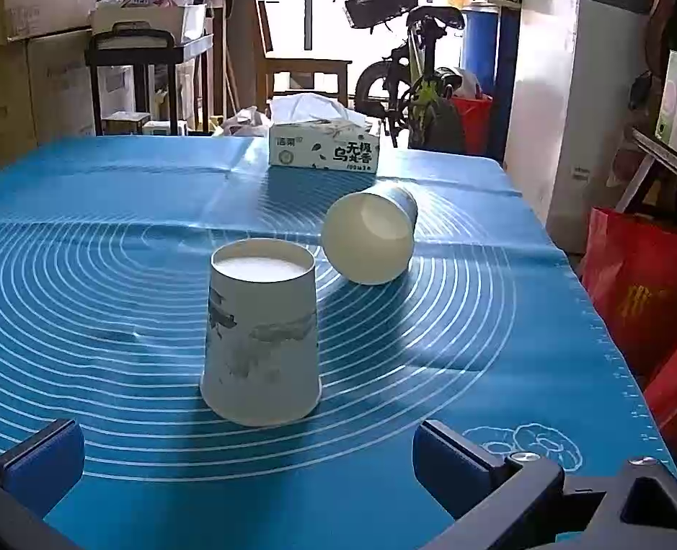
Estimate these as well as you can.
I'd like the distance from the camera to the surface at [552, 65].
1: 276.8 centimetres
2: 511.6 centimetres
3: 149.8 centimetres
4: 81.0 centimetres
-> 3
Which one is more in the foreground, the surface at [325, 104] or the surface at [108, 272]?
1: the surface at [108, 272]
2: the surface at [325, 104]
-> 1
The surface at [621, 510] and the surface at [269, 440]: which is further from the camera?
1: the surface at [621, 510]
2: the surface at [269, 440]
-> 2
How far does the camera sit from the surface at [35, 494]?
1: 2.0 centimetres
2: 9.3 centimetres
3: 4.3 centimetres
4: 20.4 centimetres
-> 2
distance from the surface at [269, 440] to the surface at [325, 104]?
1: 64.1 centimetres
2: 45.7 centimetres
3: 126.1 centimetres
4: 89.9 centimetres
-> 2
